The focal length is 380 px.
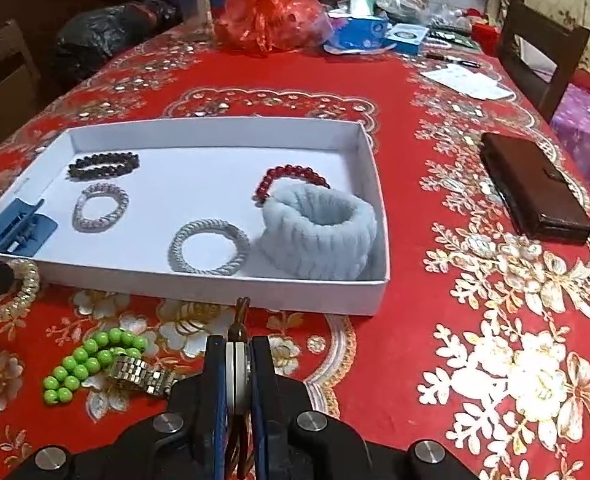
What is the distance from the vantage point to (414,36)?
2.332ft

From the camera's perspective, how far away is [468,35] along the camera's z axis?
87.2 cm

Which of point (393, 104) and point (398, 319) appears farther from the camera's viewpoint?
point (393, 104)

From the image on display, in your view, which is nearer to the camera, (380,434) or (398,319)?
(380,434)

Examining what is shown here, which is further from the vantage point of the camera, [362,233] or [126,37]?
[126,37]

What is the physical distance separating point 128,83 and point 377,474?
0.676m

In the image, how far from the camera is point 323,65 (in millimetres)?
610

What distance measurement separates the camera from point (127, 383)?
19.7 centimetres

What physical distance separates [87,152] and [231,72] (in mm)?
292

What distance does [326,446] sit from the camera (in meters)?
0.068

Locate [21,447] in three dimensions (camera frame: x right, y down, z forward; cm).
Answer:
(-15.7, 12.5, 15.6)

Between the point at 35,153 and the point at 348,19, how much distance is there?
22.66 inches

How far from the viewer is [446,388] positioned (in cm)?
20.3

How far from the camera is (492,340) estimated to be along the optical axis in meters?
0.226

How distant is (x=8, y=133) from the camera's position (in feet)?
2.430

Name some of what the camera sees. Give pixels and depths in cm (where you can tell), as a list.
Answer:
- pale flat charm (240,378): 10.3 cm
- green bead bracelet (89,364)

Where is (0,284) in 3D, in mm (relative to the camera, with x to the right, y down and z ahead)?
(-156, 23, 157)

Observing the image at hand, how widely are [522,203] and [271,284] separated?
0.262 metres
